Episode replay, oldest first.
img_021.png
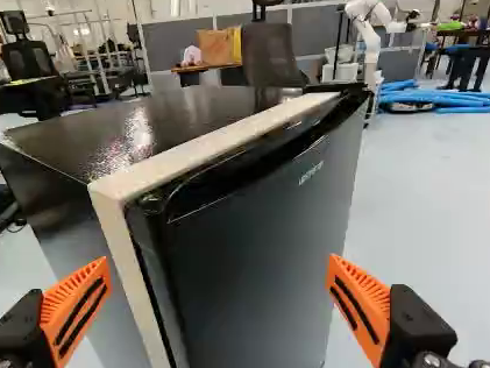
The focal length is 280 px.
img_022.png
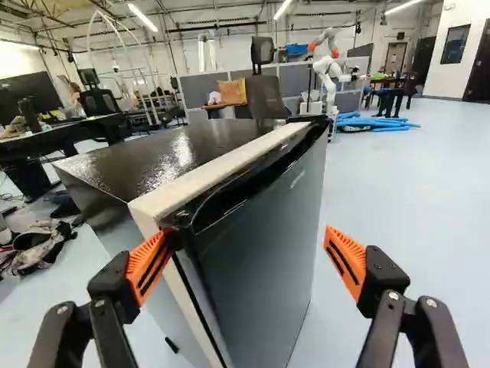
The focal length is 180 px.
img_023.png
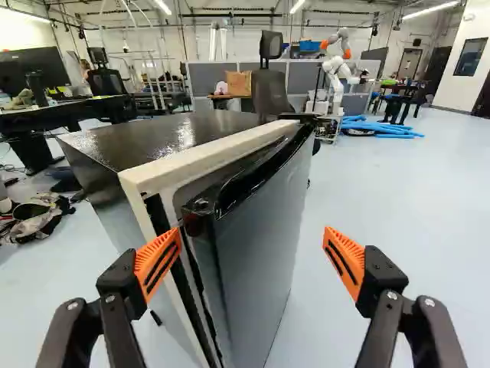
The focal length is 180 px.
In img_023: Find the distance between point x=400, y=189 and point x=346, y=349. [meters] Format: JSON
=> {"result_m": 1.57}
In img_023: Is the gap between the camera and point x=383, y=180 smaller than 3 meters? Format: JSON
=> {"result": true}
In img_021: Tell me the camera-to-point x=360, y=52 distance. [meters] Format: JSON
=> {"result_m": 3.19}
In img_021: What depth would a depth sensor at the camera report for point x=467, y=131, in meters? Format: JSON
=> {"result_m": 2.70}
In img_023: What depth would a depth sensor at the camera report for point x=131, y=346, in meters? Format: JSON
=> {"result_m": 0.08}
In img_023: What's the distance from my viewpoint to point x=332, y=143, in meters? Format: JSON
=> {"result_m": 2.97}
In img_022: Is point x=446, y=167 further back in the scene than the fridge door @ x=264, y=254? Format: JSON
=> {"result": true}
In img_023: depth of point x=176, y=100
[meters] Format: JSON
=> {"result_m": 5.29}
